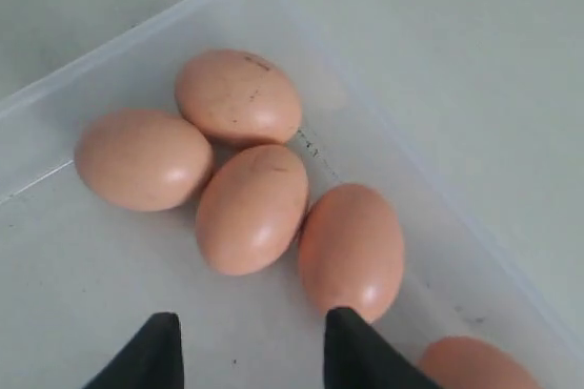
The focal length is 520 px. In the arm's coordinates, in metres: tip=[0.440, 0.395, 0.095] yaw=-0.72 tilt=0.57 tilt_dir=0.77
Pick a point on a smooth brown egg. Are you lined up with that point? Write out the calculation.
Smooth brown egg: at (480, 374)
Spot straight below the gripper: (228, 333)
Offset right in the image: about 0.089 m
Offset up in the image: about -0.011 m
Image right, in the arm's axes = (cos(yaw), sin(yaw)) = (cos(-0.72), sin(-0.72)) = (0.752, -0.659)
Image up, in the arm's axes = (-sin(yaw), cos(yaw)) = (0.659, 0.752)
Move = offset right * image right + offset up * image up = 0.089 * (0.752, -0.659) + (-0.011) * (0.659, 0.752) = (0.060, -0.067) m
Goal = tip + move = (0.440, 0.395) + (0.060, -0.067) = (0.500, 0.328) m
Distance to move = sqrt(0.060^2 + (-0.067)^2) = 0.090 m
Lined up (within 0.02 m)? 0.090 >= 0.02, so no
